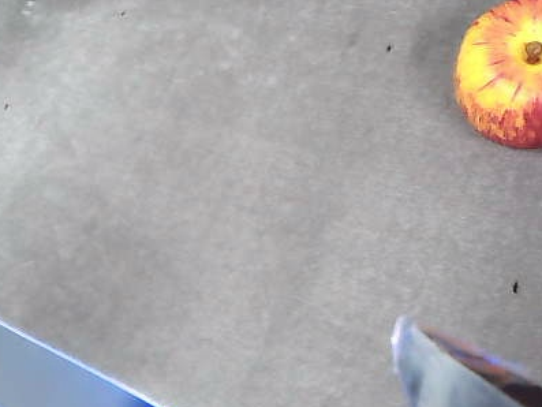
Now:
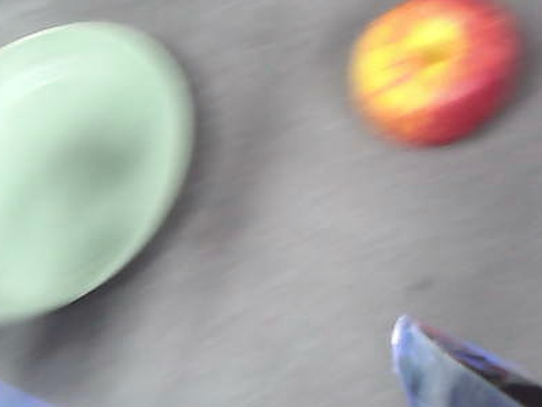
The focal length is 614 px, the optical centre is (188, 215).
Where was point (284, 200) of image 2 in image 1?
[371, 197]
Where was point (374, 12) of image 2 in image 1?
[468, 16]
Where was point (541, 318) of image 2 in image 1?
out of view
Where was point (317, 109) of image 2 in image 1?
[407, 110]
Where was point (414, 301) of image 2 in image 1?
[503, 303]
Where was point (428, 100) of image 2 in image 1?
[531, 99]
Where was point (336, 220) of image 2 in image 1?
[425, 219]
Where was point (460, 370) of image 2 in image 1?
on the gripper
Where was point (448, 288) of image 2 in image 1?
out of view
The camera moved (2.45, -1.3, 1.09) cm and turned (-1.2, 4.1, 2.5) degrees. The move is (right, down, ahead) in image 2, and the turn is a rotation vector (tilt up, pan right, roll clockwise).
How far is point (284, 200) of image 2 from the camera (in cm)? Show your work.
In image 1: (371, 197)
Lens distortion: small
With the camera's turn undone = (371, 197) rotated by (1.2, -4.1, -2.5) degrees = (323, 178)
Disparity in x = 323 − 284 = 39 px
Pixels from centre = 323 − 188 = 135 px
Depth = (focal length × move right − pixels from centre × move ahead) ÷ disparity = (614 × 2.45 − 135 × 1.09) ÷ 39 = (1504.3 − 147.15) ÷ 39 = 1357.15 ÷ 39 = 34.8 cm
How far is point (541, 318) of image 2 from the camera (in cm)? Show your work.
In image 1: out of view, so can't triangulate
Depth ≈ 28.9 cm
